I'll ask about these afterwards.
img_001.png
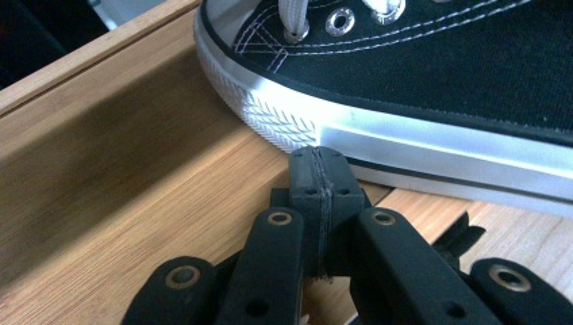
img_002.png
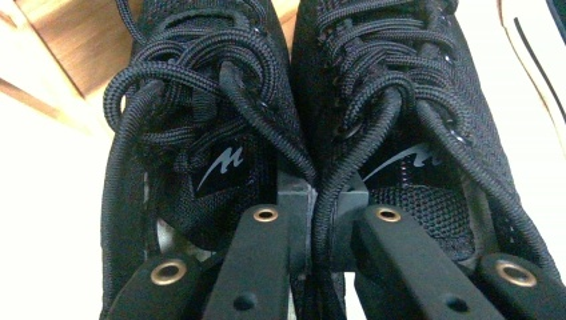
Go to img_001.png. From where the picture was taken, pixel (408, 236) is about 6 centimeters away.
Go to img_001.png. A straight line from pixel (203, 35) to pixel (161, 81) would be 5 centimeters long.
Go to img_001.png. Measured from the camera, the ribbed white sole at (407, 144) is 10 centimeters away.
